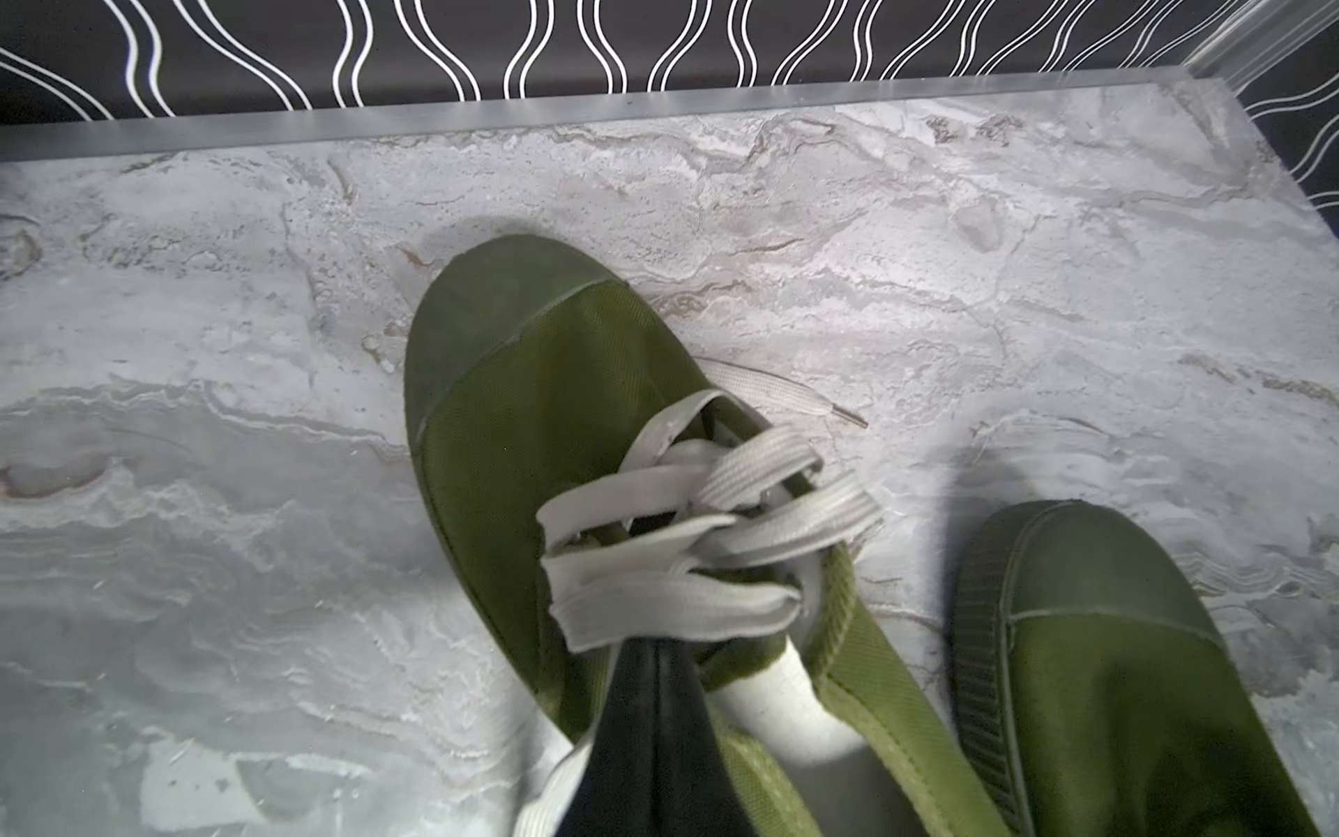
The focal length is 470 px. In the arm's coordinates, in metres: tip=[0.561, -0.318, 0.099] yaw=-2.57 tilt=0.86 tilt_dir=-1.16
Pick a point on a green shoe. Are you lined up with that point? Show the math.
Green shoe: pixel (551, 376)
Where the gripper would land if lowered straight down: (619, 633)
Error right in the image ≈ -0.029 m
Error up in the image ≈ 0.072 m
Image right, in the arm's axes = (cos(yaw), sin(yaw)) = (cos(-2.57), sin(-2.57)) = (-0.841, -0.541)
Image up, in the arm's axes = (-sin(yaw), cos(yaw)) = (0.541, -0.841)
Move = error right × image right + error up × image up = -0.029 × (-0.841, -0.541) + 0.072 × (0.541, -0.841) = (0.063, -0.045) m
Target = tip + move = (0.561, -0.318) + (0.063, -0.045) = (0.624, -0.363) m
Distance to move = √(0.063² + (-0.045)²) = 0.077 m
Lined up (within 0.02 m)? 0.077 ≥ 0.02, so no
